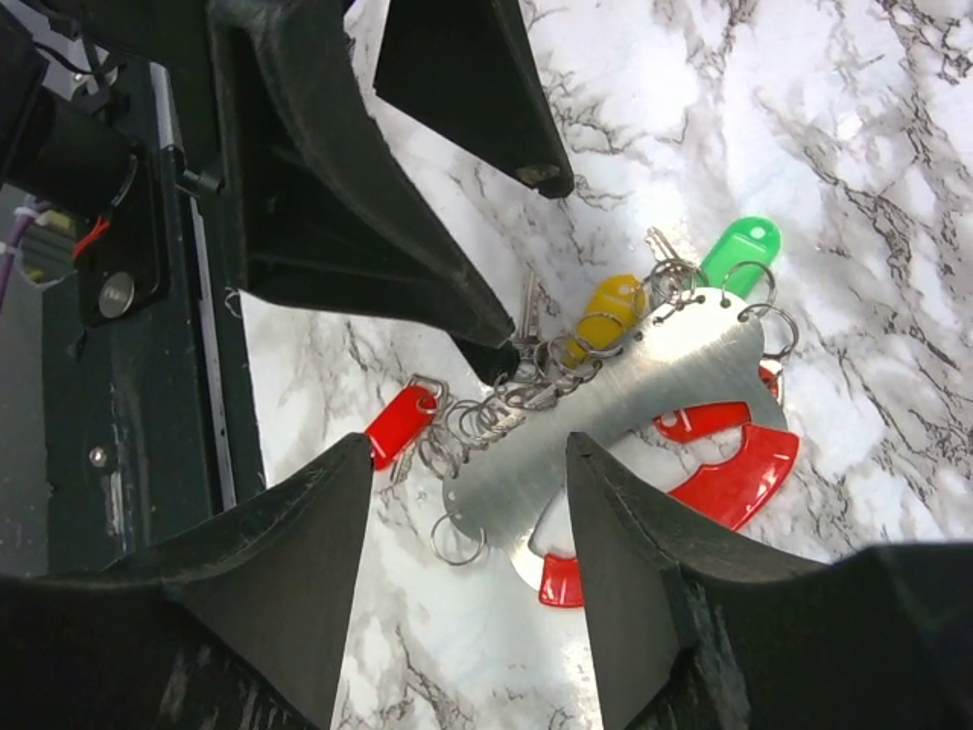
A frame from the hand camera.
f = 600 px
Fingertips to the red grip at x=558, y=592, what's the distance?
=> Approximately 121mm
